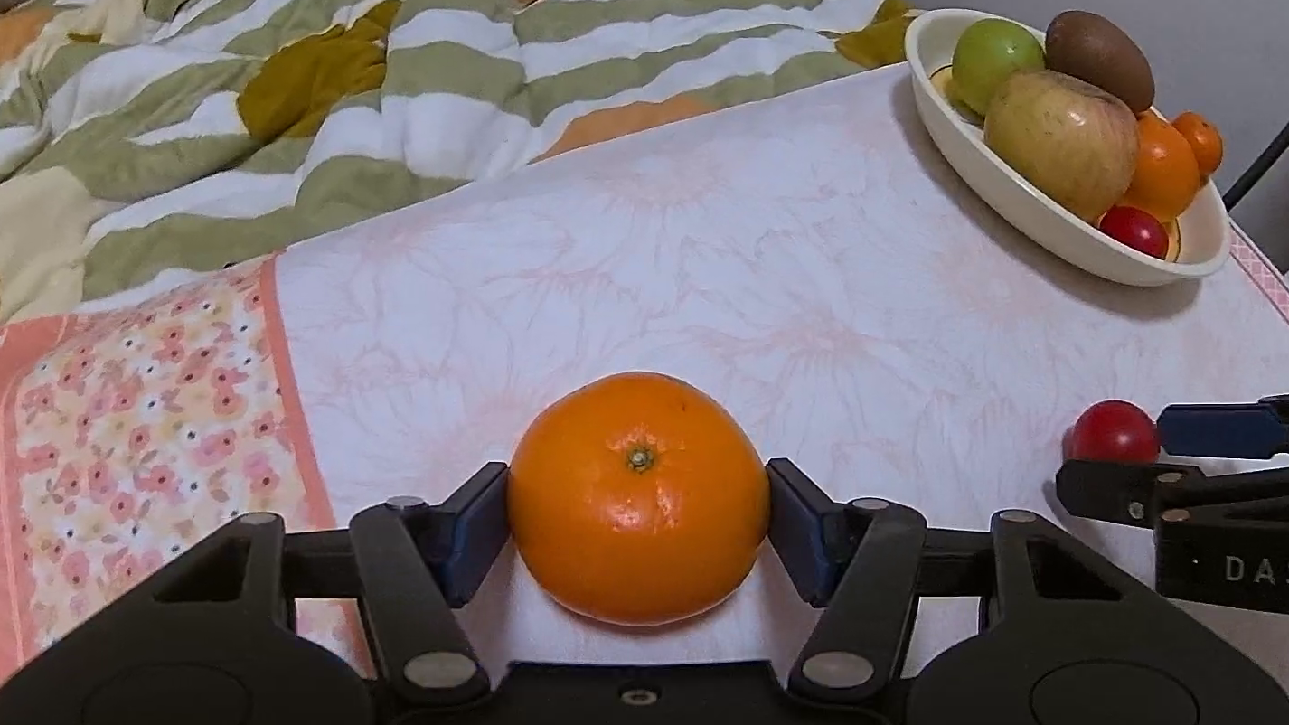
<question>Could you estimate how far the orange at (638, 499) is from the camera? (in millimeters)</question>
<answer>Measured from the camera, the orange at (638, 499) is 125 mm away.</answer>
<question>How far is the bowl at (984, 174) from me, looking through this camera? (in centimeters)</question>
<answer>Seen from the camera, the bowl at (984, 174) lies at a depth of 23.9 cm.</answer>
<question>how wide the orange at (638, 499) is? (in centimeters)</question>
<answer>To grasp the orange at (638, 499), the gripper must open about 5.3 cm.</answer>
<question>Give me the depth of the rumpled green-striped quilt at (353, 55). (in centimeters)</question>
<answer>Along the camera's viewing axis, the rumpled green-striped quilt at (353, 55) is 53.1 cm out.</answer>
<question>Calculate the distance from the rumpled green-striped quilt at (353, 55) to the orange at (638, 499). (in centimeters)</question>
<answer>Measured in 3D, the distance from the rumpled green-striped quilt at (353, 55) to the orange at (638, 499) is 55.2 cm.</answer>
